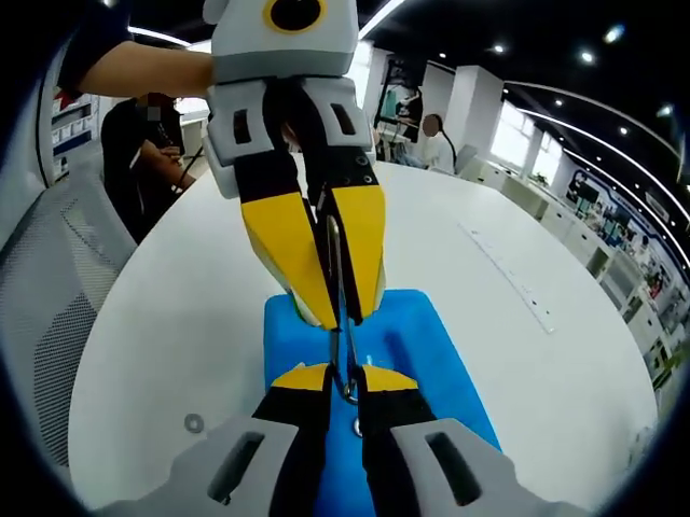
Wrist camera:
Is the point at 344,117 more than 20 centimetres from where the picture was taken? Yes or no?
No
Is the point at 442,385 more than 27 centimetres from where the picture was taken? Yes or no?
No
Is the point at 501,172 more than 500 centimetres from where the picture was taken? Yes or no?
No
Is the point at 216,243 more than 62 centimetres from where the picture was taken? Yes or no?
No
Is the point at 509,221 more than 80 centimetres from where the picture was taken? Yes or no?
No
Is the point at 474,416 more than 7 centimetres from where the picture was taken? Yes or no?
Yes
